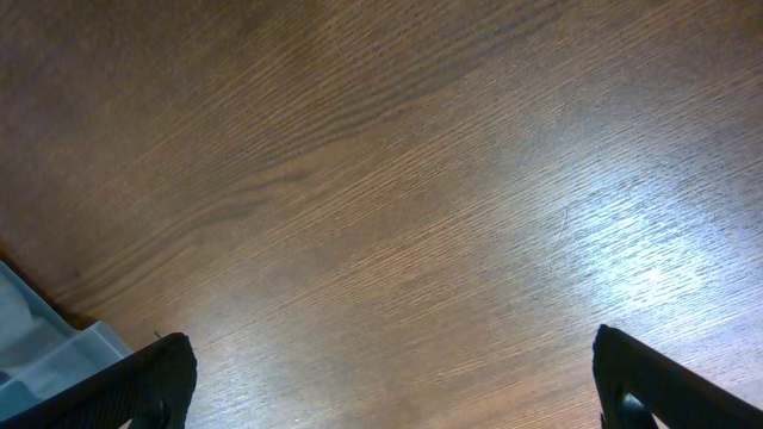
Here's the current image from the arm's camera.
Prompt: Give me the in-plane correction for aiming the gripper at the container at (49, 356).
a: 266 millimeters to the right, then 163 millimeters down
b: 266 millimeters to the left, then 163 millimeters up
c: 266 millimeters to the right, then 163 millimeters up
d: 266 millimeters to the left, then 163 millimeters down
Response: d

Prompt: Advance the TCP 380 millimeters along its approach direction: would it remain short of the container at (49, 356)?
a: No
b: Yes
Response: a

